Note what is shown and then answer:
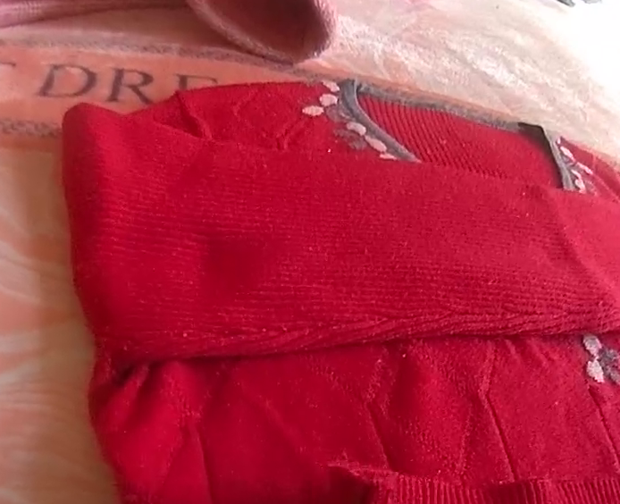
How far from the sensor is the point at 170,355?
0.547 feet

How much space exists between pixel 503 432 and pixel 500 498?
0.030 m

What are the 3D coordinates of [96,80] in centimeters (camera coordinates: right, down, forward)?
(-12.8, -10.9, 30.5)

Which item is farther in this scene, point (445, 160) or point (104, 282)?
point (445, 160)

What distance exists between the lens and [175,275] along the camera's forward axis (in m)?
0.196

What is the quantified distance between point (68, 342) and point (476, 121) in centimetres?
31.6

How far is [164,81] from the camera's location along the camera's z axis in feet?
1.048

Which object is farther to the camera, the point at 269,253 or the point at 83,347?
the point at 269,253

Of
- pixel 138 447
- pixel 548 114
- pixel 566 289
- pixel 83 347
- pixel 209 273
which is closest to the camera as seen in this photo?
pixel 138 447

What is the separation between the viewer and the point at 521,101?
46.4 centimetres

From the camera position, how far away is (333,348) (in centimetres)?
19.5

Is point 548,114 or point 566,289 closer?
point 566,289

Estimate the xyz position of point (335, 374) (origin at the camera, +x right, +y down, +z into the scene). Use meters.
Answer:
(0.009, 0.043, 0.186)

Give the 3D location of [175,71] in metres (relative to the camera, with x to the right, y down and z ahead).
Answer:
(-0.085, -0.119, 0.332)

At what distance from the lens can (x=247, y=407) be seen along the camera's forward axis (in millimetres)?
168

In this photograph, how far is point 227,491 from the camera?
0.143 meters

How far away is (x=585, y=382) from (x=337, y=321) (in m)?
0.116

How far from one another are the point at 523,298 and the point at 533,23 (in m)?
0.714

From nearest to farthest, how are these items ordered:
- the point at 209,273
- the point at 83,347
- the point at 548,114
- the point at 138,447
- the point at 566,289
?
the point at 138,447
the point at 83,347
the point at 209,273
the point at 566,289
the point at 548,114

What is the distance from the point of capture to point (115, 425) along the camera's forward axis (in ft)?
0.476

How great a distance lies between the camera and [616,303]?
240 millimetres

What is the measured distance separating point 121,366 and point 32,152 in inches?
5.71

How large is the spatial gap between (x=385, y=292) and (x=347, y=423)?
6.0 cm
